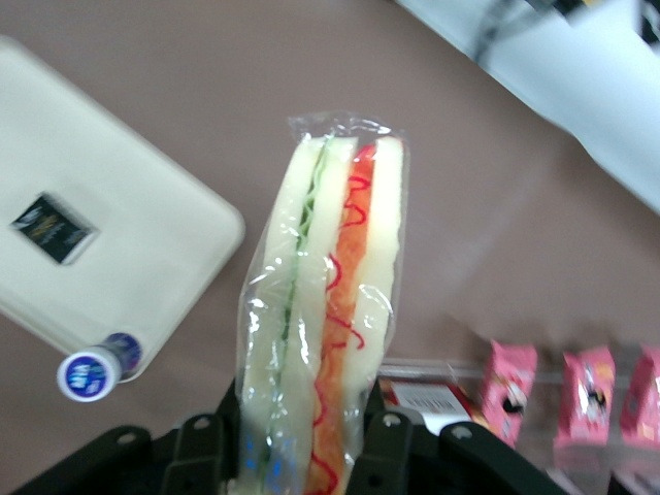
1. Depth to the point at [232, 179], please. Use cm. Use a full sentence.
From the viewpoint of this photo, the point at [232, 179] is 49.9 cm away.
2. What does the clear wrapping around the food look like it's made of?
Thin transparent plastic
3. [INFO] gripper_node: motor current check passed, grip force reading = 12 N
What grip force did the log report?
12 N
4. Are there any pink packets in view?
Yes, on the right
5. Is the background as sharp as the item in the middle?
No, it's somewhat blurrier
6. So how far away from us is the sandwich @ [324, 309] in this picture in cm? Use a full sentence.
From the lens, the sandwich @ [324, 309] is about 13.7 cm away.
7. How far do you reckon the point at [604, 457] is from the sandwich @ [324, 309] in cm? Use a full sentence.
A straight line from the point at [604, 457] to the sandwich @ [324, 309] would be 62.1 cm long.
